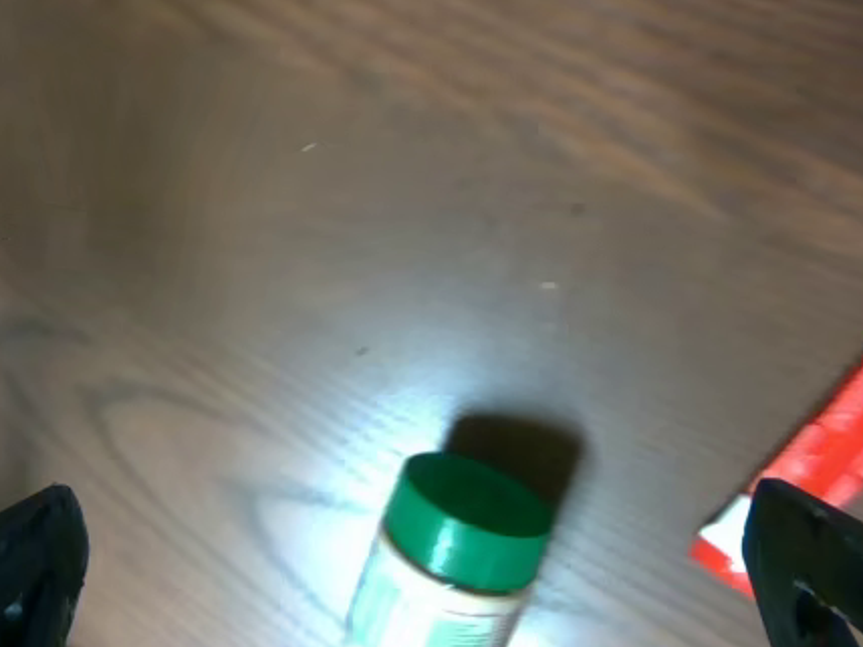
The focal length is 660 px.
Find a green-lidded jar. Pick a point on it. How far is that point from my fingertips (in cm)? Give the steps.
Where the fingertips would meet: pixel (401, 544), depth ≈ 9.5 cm
Green-lidded jar: pixel (460, 541), depth ≈ 24.2 cm
Ahead = object depth − fingertip depth = 24.2 − 9.5 = 14.7 cm
Right of the fingertips ≈ 2.2 cm
Down from the fingertips ≈ 5.3 cm
Distance = √(ahead² + right² + down²) = √(14.7² + 2.2² + 5.3²) = 15.8 cm
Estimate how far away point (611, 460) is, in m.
0.283
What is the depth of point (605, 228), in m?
0.279
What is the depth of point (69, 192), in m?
0.379
